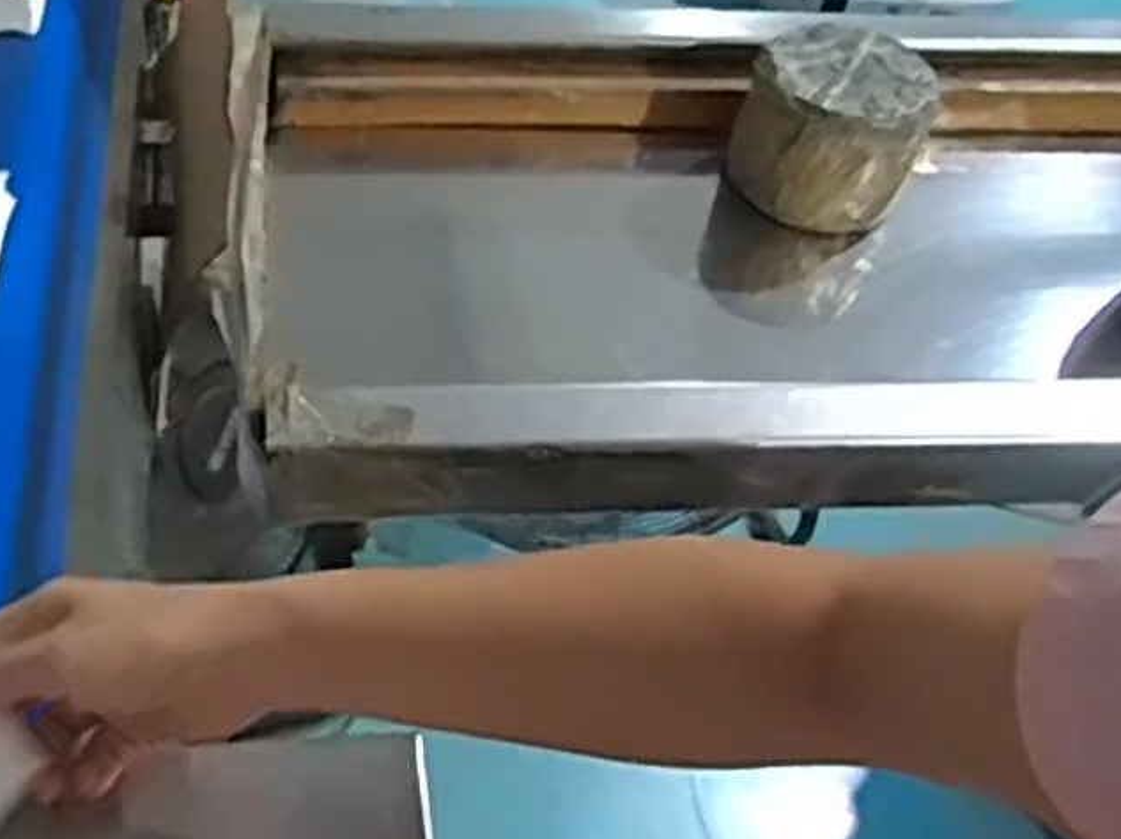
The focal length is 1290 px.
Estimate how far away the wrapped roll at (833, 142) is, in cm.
68.4
